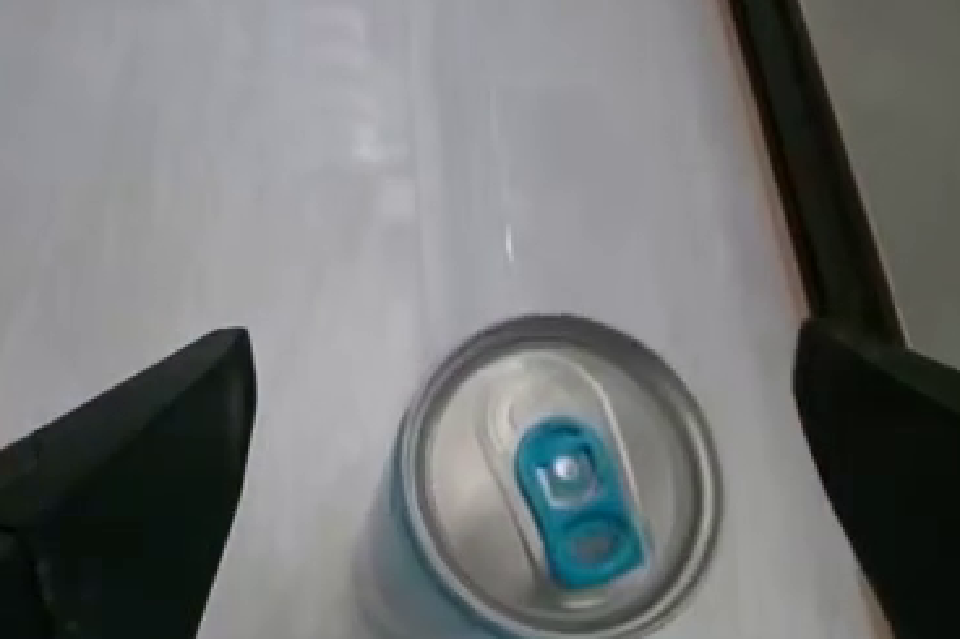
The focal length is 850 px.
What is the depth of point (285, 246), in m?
0.298
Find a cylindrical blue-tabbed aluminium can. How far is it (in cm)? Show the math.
Position in the image: (543, 525)
Edges: (384, 487), (718, 487)
Size in pixels = 718 - 384 = 334 px
Physical size: about 5.3 cm
Depth = focal length * physical size / size in pixels = 850 * 5.3 / 334 = 13.5 cm
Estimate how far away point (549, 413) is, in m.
0.139
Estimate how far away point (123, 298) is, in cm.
28.1
